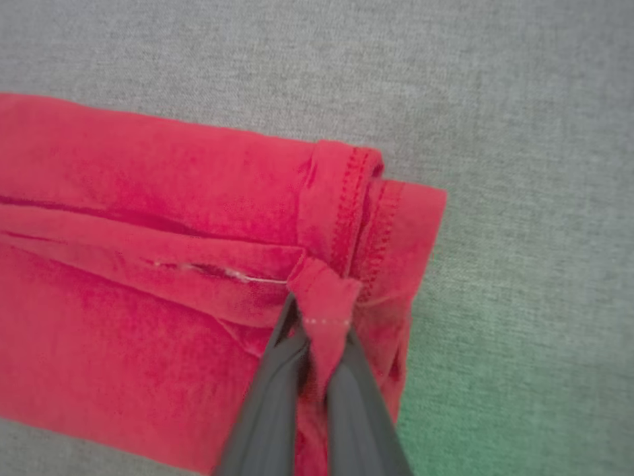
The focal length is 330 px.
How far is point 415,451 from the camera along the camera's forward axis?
0.102m

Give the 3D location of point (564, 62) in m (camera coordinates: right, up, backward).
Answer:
(0.091, 0.065, -0.120)

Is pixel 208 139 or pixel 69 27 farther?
pixel 69 27

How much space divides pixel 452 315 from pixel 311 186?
60mm

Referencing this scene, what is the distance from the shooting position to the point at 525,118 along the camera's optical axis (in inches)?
4.55

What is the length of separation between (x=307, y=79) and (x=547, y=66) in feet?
0.291

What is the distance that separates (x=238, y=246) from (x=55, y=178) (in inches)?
2.88

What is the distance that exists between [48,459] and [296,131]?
15.5 cm

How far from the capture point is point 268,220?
3.99 inches

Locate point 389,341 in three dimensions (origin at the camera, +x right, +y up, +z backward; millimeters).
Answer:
(20, -29, -94)

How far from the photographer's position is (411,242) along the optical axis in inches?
3.62

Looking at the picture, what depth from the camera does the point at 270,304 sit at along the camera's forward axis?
9.8 cm

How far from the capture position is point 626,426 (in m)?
0.096

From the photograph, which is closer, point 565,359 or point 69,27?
point 565,359

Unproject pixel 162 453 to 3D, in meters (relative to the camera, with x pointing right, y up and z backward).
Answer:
(-0.050, -0.070, -0.103)

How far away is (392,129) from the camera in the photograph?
4.67 inches

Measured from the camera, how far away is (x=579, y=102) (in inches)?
4.55

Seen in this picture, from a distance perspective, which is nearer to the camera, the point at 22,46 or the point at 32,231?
the point at 32,231

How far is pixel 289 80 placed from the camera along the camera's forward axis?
0.127 meters

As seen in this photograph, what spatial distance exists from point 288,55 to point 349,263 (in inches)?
3.59

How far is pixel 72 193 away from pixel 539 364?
16.3 centimetres
